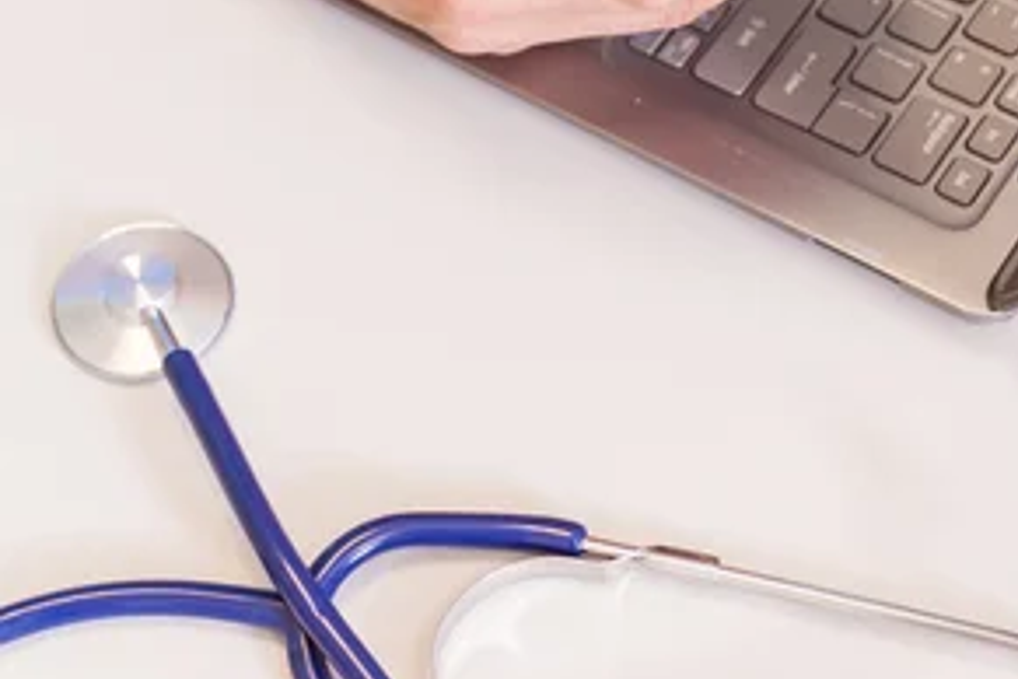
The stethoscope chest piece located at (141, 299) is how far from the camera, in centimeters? 86.4 centimeters.
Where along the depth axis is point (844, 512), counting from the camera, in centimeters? 83.4 centimeters.
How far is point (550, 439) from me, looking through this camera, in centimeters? 84.3 centimeters.
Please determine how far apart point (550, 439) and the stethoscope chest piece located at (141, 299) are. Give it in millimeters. 111 millimeters.
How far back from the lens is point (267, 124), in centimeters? 89.8 centimeters.
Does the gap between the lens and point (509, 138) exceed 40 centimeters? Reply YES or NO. YES.
